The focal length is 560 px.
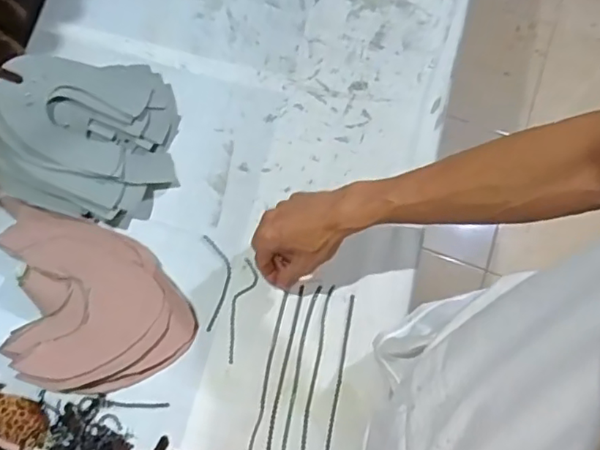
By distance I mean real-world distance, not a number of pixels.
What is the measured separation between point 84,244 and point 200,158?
0.608ft

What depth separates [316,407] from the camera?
2.103 ft

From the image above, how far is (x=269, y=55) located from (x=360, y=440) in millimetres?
510

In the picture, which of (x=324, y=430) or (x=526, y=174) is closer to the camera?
(x=526, y=174)

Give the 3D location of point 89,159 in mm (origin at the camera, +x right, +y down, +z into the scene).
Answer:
(-255, -80, 673)

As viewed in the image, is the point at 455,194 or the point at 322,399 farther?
the point at 322,399

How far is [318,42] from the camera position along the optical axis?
2.638ft

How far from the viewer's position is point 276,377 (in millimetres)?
654

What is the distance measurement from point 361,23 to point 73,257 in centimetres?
50.7

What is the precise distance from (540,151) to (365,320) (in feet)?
1.372

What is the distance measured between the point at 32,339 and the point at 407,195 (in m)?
0.448

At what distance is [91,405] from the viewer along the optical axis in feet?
2.038

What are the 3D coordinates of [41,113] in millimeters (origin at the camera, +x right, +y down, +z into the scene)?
(-308, -133, 659)

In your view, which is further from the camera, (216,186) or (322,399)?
(216,186)

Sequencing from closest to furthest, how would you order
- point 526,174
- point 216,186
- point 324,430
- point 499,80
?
point 526,174 < point 324,430 < point 216,186 < point 499,80

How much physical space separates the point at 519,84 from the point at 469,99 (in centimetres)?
17.1

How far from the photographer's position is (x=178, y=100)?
29.74 inches

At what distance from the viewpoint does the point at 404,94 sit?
2.581 feet

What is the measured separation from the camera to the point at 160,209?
27.93 inches

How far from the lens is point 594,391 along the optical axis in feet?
0.866

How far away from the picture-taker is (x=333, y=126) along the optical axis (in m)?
0.765

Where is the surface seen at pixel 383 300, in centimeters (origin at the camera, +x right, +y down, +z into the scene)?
(12.0, 10.9, 82.1)

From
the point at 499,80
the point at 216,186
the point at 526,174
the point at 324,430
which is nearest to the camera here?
the point at 526,174
